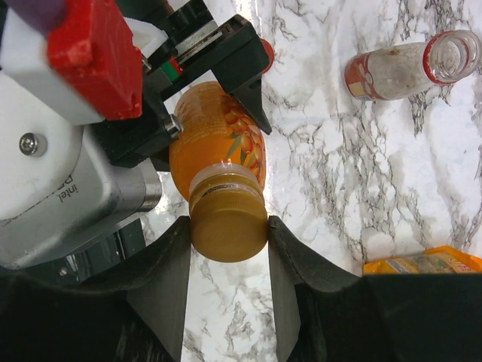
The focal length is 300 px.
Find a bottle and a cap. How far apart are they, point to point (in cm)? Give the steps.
Bottle: pixel (397, 72), depth ≈ 26.7 cm
Cap: pixel (228, 218), depth ≈ 13.4 cm
Difference across the image ≈ 18.8 cm
Depth difference = 26.7 − 13.4 = 13.3 cm
Total distance = √(difference across the image² + depth difference²) = √(18.8² + 13.3²) = 23.0 cm
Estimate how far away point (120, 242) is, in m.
0.401
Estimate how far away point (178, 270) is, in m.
0.102
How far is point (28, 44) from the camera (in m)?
0.042
